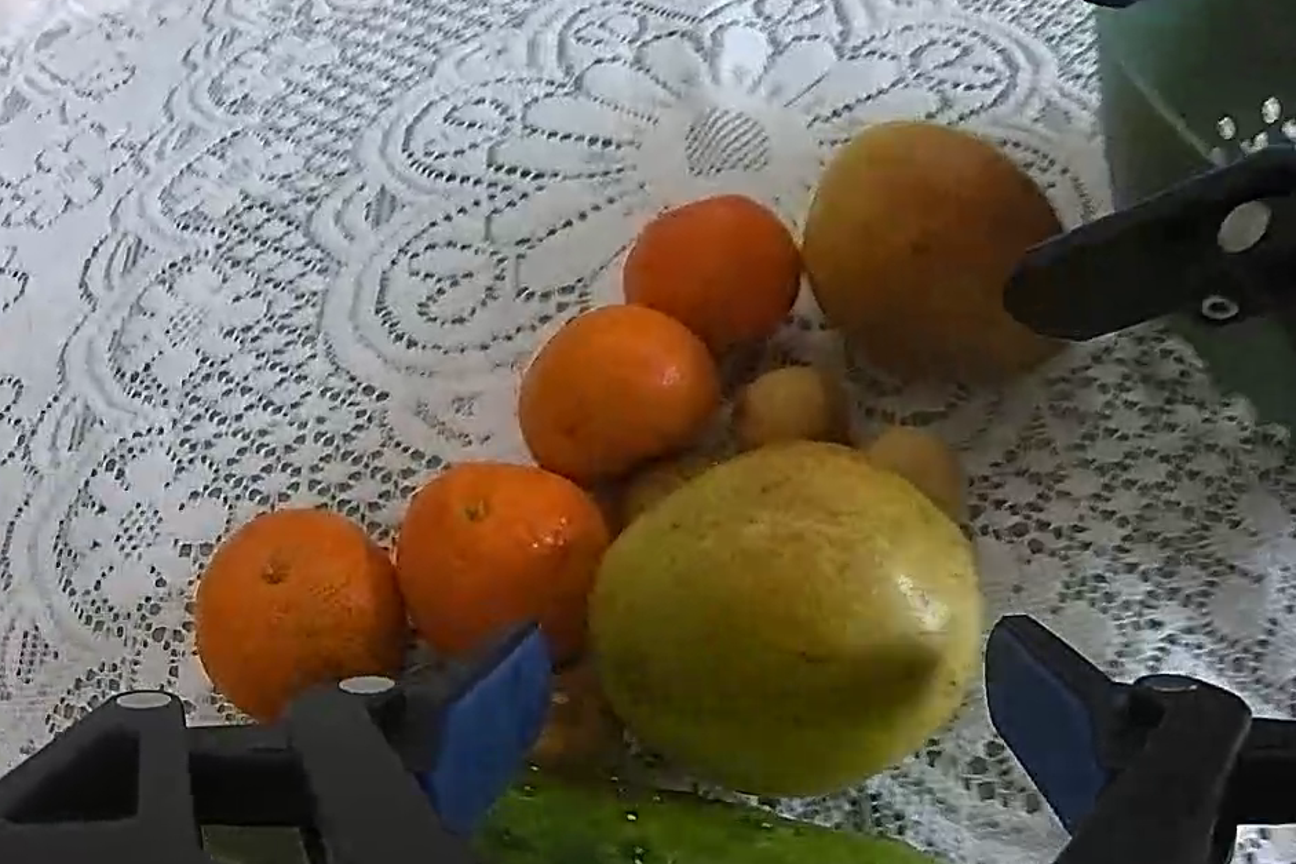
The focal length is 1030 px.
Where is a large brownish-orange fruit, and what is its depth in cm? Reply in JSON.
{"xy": [917, 215], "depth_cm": 22.3}
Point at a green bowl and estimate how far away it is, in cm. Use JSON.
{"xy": [1278, 47], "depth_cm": 29.4}
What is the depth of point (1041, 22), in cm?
36.4
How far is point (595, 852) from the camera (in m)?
0.154
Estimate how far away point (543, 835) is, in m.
0.155
